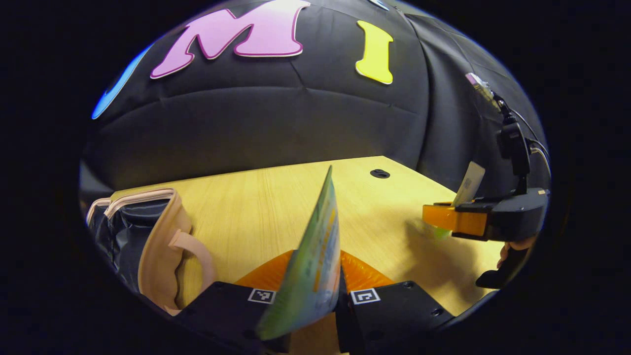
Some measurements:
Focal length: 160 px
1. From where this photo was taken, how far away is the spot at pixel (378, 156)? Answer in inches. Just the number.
20.7
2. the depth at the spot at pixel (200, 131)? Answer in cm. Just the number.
28.3
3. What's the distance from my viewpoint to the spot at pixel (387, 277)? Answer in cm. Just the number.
7.8
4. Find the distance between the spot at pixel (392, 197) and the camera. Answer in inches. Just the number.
11.8
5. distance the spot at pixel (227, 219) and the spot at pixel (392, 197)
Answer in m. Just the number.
0.322
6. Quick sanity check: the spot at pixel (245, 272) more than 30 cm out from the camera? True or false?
False.
